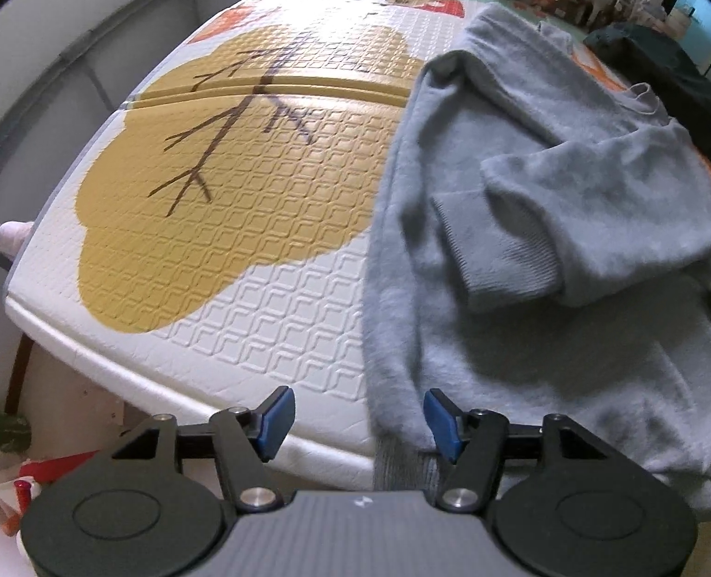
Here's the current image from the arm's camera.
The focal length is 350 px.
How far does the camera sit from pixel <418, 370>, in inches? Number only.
6.6
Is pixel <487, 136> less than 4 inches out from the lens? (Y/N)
N
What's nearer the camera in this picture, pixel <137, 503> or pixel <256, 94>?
pixel <137, 503>
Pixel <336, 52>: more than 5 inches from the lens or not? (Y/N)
Y
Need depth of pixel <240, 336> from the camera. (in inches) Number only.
7.3
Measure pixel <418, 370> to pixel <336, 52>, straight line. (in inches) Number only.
13.1
